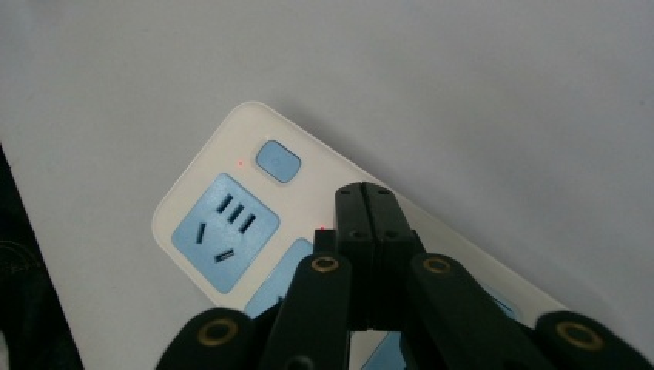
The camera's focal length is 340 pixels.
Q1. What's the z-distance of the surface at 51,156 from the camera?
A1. 20.0 cm

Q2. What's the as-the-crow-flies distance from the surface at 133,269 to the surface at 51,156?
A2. 9.7 cm

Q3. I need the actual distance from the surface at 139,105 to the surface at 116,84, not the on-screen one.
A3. 2.6 cm

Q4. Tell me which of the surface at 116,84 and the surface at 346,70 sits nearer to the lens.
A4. the surface at 346,70

